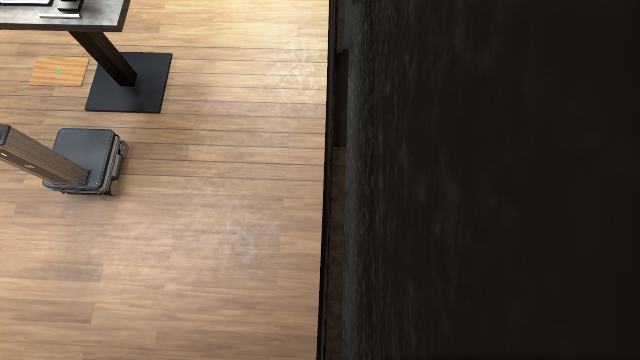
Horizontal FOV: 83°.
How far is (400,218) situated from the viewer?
51.4cm

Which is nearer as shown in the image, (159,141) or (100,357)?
(100,357)

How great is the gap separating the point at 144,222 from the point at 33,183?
3.062 feet

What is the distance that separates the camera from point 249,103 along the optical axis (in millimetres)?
2865

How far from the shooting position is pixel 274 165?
268.7cm

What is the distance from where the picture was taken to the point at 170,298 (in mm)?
2391

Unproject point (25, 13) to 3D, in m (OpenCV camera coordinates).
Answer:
(-1.526, -0.863, 1.862)

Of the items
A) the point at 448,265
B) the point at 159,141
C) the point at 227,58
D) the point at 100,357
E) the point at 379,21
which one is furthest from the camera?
the point at 227,58

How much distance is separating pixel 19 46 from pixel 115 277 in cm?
226.9

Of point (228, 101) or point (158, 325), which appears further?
point (228, 101)

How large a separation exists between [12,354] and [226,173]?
5.789 feet

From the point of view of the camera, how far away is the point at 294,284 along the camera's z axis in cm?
240.4

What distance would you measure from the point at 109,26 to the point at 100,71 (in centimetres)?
134.7

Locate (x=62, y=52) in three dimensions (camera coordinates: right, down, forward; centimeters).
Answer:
(-219.7, -108.8, 306.5)

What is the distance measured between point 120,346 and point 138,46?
235.3 cm

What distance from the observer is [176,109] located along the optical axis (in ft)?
9.385

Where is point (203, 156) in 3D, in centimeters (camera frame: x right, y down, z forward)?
(-88.3, -17.8, 272.2)

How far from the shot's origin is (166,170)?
8.829ft

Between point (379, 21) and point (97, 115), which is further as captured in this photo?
point (97, 115)

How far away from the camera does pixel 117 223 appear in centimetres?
256.6

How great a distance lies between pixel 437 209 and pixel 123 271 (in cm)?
263.7

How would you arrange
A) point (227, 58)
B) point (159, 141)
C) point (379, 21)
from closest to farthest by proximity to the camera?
1. point (379, 21)
2. point (159, 141)
3. point (227, 58)

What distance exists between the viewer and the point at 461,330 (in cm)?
26.6
